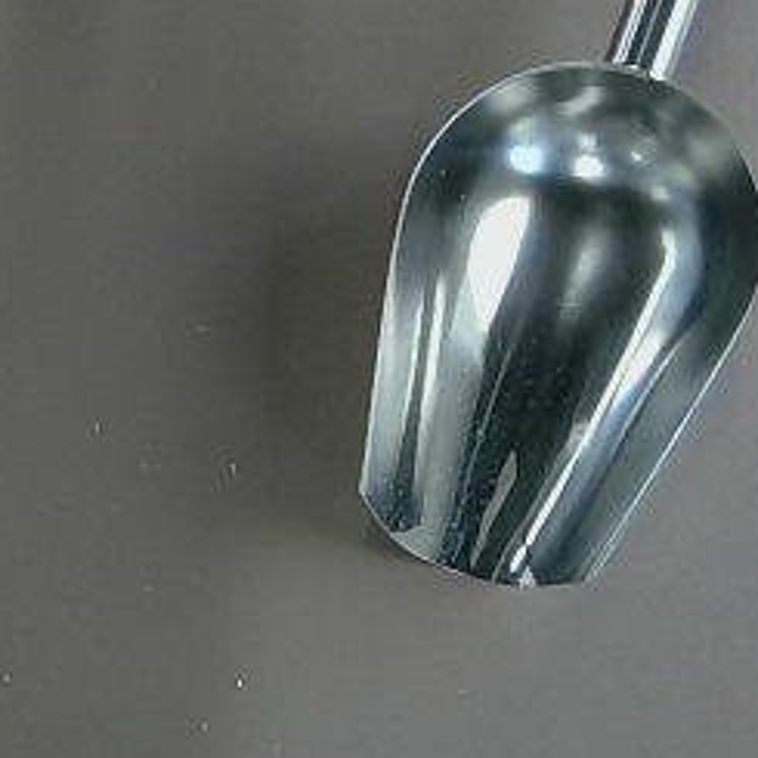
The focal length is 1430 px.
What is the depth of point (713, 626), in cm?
41.7
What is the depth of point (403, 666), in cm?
42.4
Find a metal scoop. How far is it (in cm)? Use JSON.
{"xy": [580, 230], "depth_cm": 40.7}
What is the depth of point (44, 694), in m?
0.433
